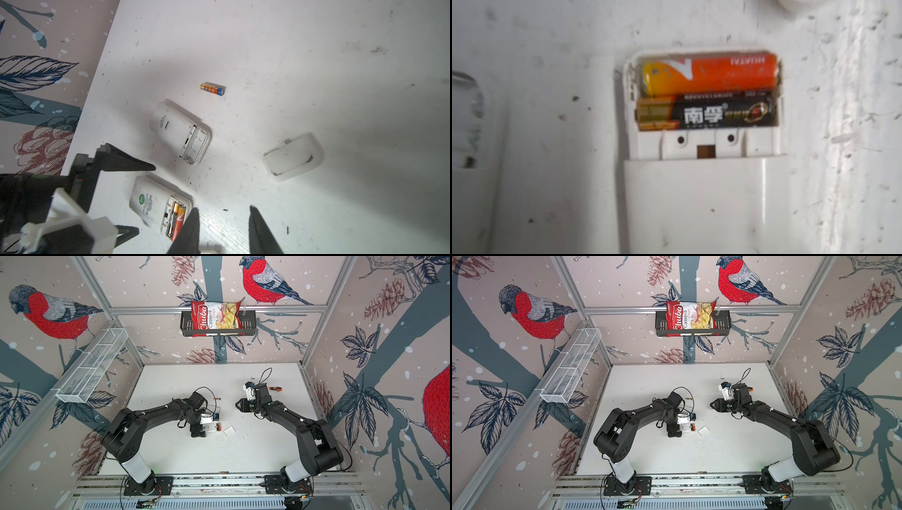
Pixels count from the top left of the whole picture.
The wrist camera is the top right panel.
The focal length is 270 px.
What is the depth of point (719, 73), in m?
0.083
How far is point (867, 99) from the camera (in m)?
0.096
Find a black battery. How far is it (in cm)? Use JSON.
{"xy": [708, 115], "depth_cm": 8.4}
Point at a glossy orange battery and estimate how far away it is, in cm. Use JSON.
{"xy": [708, 73], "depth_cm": 8.3}
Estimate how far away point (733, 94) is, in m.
0.084
